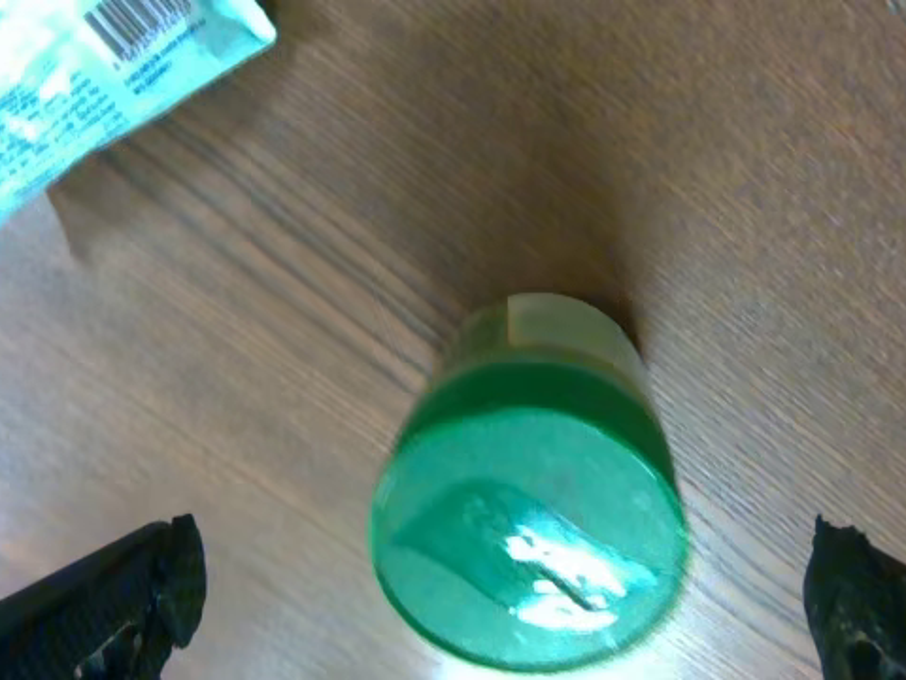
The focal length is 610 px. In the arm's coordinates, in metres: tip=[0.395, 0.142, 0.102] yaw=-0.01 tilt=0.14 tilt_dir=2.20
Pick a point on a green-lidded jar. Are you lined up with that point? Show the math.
Green-lidded jar: at (527, 522)
Spot straight below the gripper: (498, 478)
Gap right in the image ≈ 0.006 m
Gap up in the image ≈ -0.009 m
Image right, in the arm's axes = (cos(yaw), sin(yaw)) = (cos(-0.01), sin(-0.01)) = (1.000, -0.010)
Image up, in the arm's axes = (-sin(yaw), cos(yaw)) = (0.010, 1.000)
Move = gap right × image right + gap up × image up = 0.006 × (1.000, -0.010) + (-0.009) × (0.010, 1.000) = (0.006, -0.009) m
Target = tip + move = (0.395, 0.142) + (0.006, -0.009) = (0.401, 0.133) m
Distance to move = √(0.006² + (-0.009)²) = 0.011 m
Lined up (within 0.02 m)? 0.011 < 0.02, so yes
